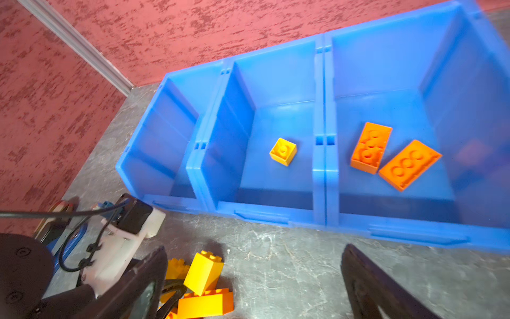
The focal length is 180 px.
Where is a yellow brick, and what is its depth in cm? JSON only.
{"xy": [215, 303], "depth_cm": 21.7}
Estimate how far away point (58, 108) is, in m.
0.534
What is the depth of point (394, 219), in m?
0.176
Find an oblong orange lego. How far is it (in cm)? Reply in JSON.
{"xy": [370, 146], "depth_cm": 24.6}
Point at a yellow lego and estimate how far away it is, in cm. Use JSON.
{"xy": [284, 151], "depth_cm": 29.6}
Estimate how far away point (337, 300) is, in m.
0.204
